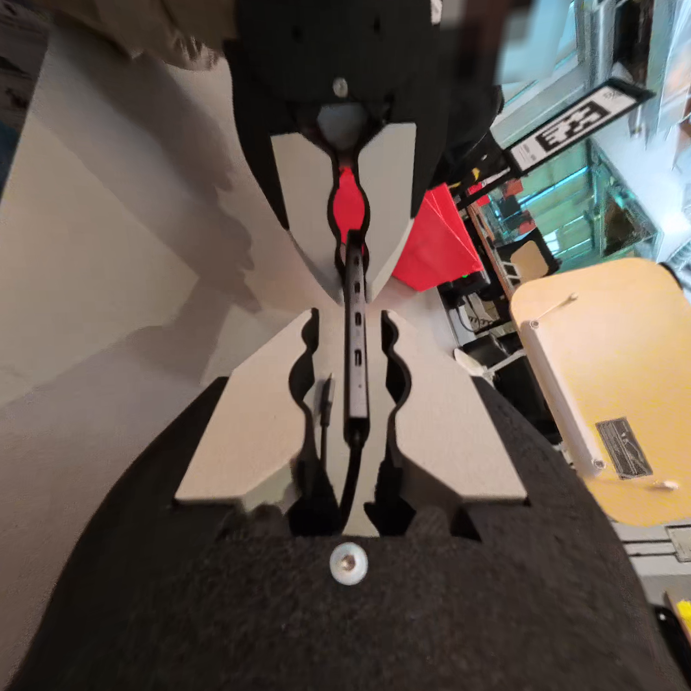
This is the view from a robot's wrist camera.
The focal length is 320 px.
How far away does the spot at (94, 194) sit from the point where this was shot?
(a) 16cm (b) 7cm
(a)
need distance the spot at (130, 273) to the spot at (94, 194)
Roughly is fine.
4cm
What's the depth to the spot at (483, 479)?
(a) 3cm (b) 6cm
(b)
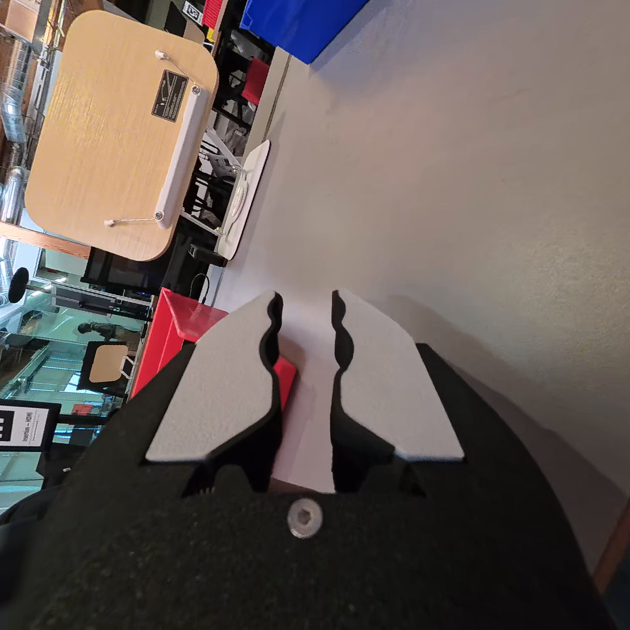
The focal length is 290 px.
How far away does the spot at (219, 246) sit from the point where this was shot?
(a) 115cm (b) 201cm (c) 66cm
(c)
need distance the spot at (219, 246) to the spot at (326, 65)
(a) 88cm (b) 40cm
(b)
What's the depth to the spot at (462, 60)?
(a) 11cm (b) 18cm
(b)
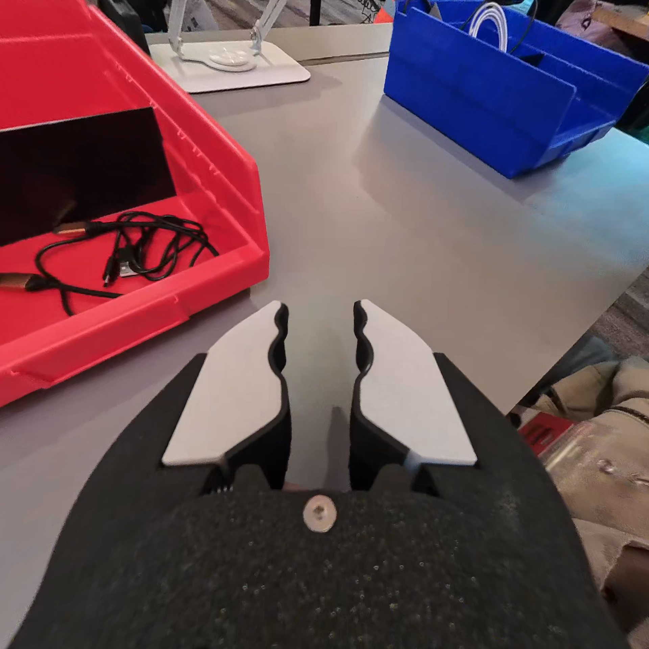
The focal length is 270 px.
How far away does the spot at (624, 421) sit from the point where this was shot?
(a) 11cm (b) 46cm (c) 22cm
(c)
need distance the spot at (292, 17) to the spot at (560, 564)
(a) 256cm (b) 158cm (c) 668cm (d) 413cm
(d)
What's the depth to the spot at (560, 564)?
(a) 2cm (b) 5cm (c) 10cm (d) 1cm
(b)
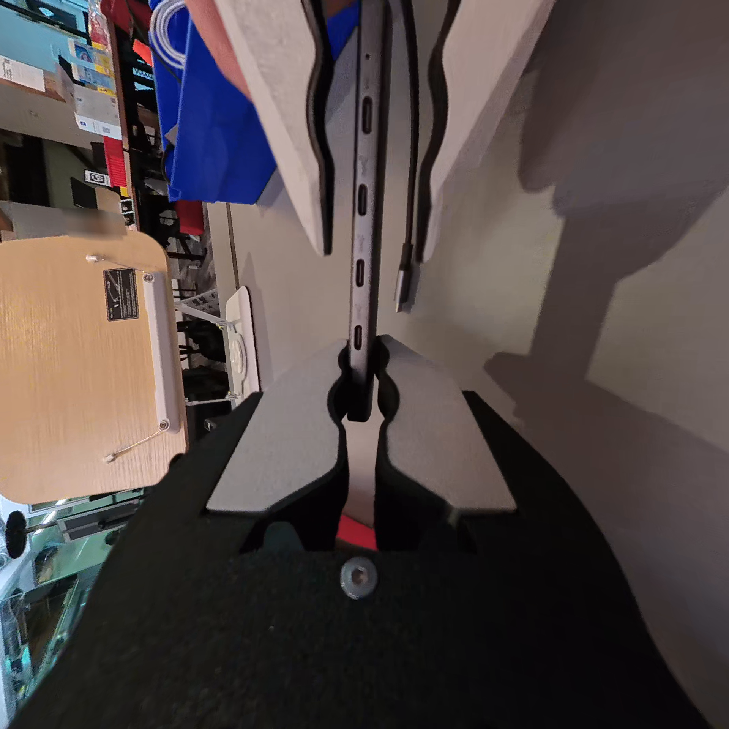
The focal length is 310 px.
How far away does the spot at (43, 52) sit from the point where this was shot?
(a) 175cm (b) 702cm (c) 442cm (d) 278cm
(c)
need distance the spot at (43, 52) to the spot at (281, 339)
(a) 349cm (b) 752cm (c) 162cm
(b)
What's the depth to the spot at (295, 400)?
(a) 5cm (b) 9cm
(b)
